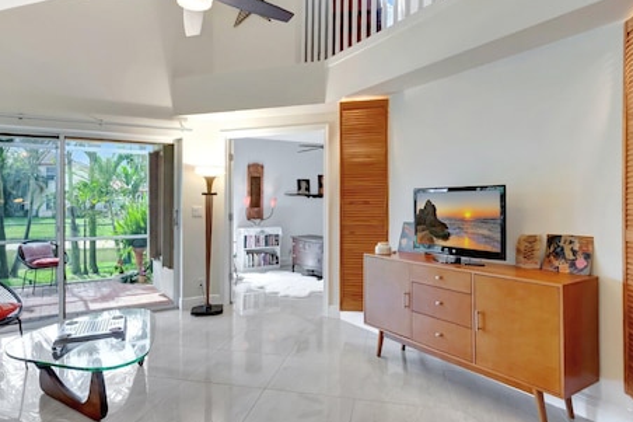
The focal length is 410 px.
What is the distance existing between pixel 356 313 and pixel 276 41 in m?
3.33

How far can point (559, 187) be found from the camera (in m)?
3.02

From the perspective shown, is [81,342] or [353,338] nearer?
[81,342]

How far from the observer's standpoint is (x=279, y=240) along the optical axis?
315 inches

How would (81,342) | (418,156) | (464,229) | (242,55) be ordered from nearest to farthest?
(81,342) → (464,229) → (418,156) → (242,55)

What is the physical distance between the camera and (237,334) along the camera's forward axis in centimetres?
434

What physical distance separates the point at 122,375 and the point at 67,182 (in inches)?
100

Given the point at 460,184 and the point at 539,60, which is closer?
the point at 539,60

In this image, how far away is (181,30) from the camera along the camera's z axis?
16.0 ft

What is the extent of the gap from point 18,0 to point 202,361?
3.72 meters

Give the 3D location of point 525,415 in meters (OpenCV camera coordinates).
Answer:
(1.38, 1.36, 2.89)

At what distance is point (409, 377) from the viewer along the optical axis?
3.42 meters

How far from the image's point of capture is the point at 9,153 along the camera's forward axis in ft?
14.5

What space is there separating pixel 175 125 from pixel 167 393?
3.21m

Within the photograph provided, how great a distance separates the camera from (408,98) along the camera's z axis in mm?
4111

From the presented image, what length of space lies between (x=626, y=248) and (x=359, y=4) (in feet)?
10.3

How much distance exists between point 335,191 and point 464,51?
2.29 meters

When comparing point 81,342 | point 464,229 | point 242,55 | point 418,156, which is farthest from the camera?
point 242,55

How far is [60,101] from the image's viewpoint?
13.6 ft

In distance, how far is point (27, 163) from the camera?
14.8ft

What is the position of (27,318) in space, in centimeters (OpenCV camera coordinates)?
(-328, 122, 448)

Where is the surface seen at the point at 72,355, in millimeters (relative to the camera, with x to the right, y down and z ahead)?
(-1583, 929, 2590)

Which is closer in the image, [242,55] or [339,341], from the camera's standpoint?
[339,341]
